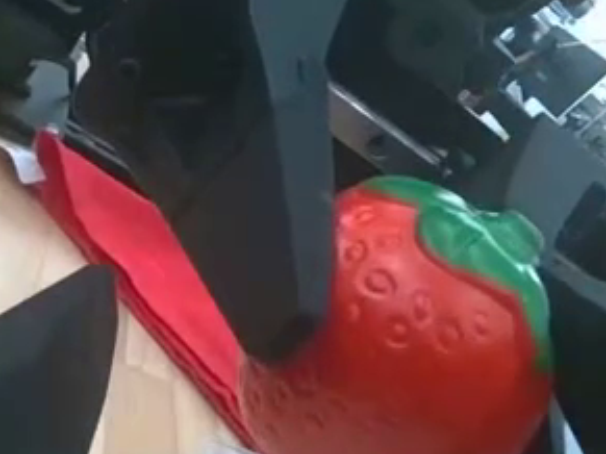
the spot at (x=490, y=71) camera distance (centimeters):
17
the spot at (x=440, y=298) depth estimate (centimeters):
9
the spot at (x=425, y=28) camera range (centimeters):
16
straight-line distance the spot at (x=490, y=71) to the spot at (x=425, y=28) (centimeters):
2
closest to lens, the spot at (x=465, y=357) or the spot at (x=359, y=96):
spot at (x=465, y=357)
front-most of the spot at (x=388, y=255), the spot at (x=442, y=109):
spot at (x=388, y=255)
